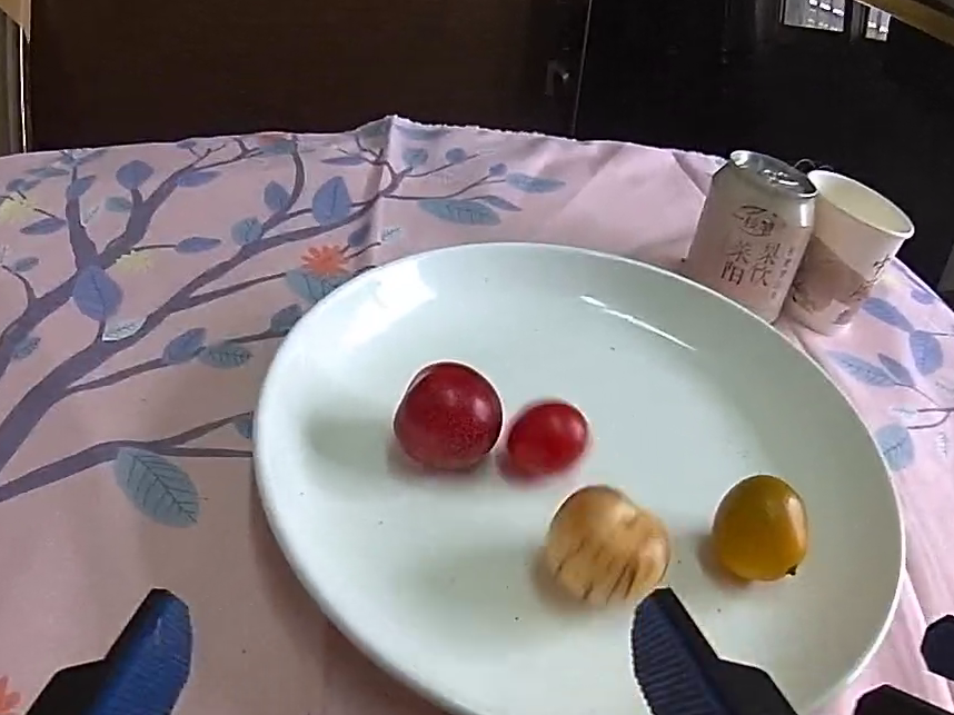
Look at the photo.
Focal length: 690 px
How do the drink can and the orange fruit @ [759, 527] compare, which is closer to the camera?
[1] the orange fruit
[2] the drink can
[1] the orange fruit
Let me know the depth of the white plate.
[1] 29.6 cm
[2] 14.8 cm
[1] 29.6 cm
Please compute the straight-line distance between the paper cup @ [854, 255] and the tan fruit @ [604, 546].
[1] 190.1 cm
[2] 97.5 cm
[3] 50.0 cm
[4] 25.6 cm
[4] 25.6 cm
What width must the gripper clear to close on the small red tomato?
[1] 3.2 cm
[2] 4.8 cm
[1] 3.2 cm
